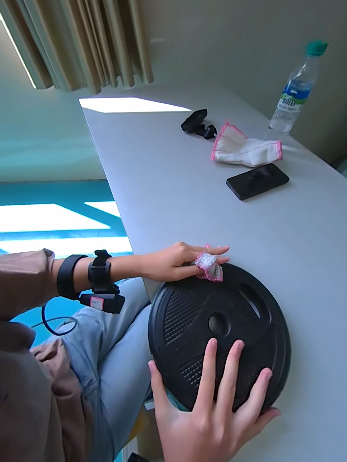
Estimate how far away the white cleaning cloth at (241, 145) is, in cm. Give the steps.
Edge pixels: (217, 136), (281, 159)
Physical size ≈ 19.1 cm
Size in pixels = √((281 - 217)² + (159 - 136)²) = 68 px
Focal length ≈ 180 px
Distance from the camera = focal length · physical size / size in pixels = 180 · 19.1 / 68 = 50.6 cm
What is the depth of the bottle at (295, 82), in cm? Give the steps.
Edge pixels: (320, 39), (277, 133)
Physical size ≈ 25.4 cm
Size in pixels = √((320 - 277)² + (133 - 39)²) = 103 px
Distance from the camera = focal length · physical size / size in pixels = 180 · 25.4 / 103 = 44.4 cm
